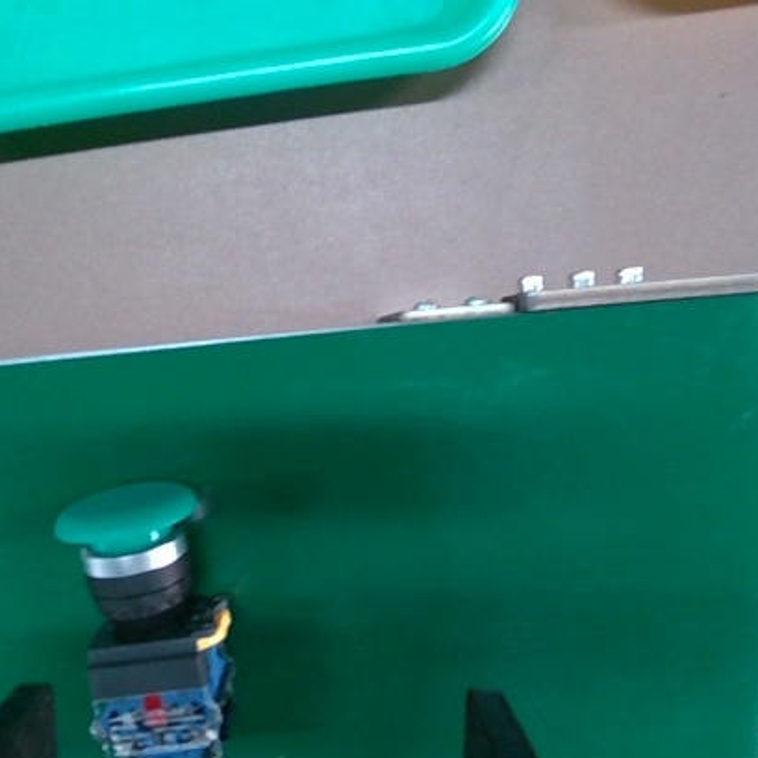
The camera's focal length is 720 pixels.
<question>How far is the green tray at (123,65) beyond where the jaws currently end, along the gripper axis?</question>
<answer>about 4.6 inches</answer>
<question>How does the arm need to move the fingertips, in the gripper frame, to reach the green-capped button at (152,631)?</question>
<answer>left by 1.3 inches, up by 0.2 inches, forward by 1.3 inches</answer>
<question>Is the green tray at (123,65) further left than the gripper is? Write 1 for yes and 0 for no.</question>
<answer>1</answer>
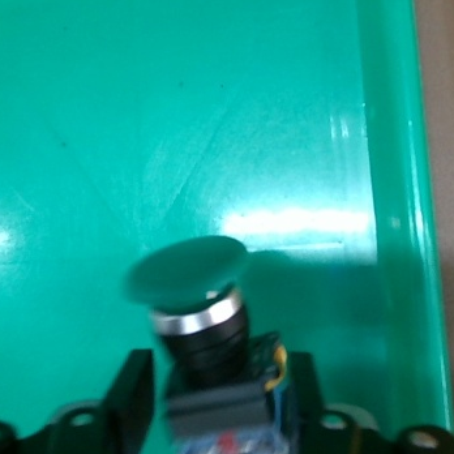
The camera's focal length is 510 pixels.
<question>How far is the green tray at (31,118) beyond where the jaws currently end, along the gripper axis?</question>
<answer>about 3.9 inches</answer>
<question>Is the green tray at (31,118) further left than the gripper is? Write 1 for yes and 0 for no.</question>
<answer>1</answer>
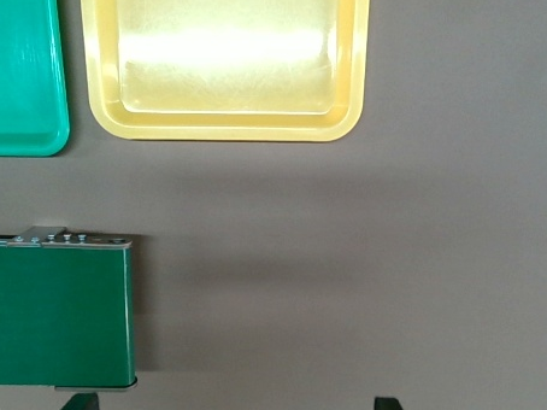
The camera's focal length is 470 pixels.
<question>How far is the yellow tray at (227,44) beyond where the jaws currently end, along the gripper axis?</question>
<answer>about 12.8 inches</answer>
<question>Is the yellow tray at (227,44) further left than the gripper is? Write 1 for yes and 0 for no.</question>
<answer>1</answer>
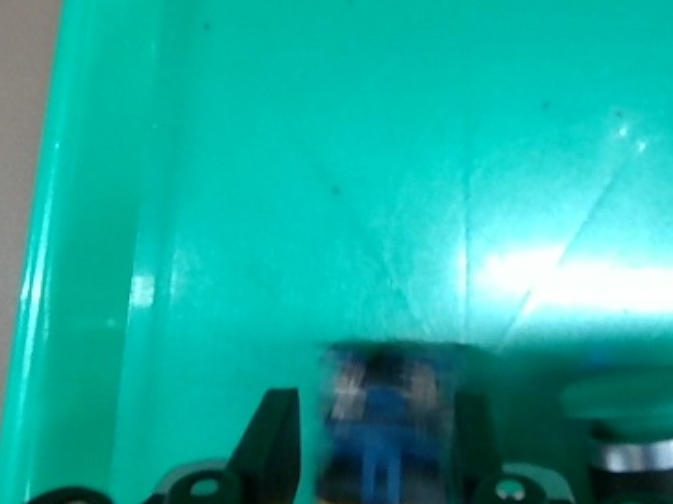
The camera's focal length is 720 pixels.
<question>How far is the green tray at (572,65) beyond where the jaws currently end, along the gripper axis?</question>
<answer>about 1.9 inches</answer>
<question>Is the green tray at (572,65) further left than the gripper is? Write 1 for yes and 0 for no.</question>
<answer>0</answer>
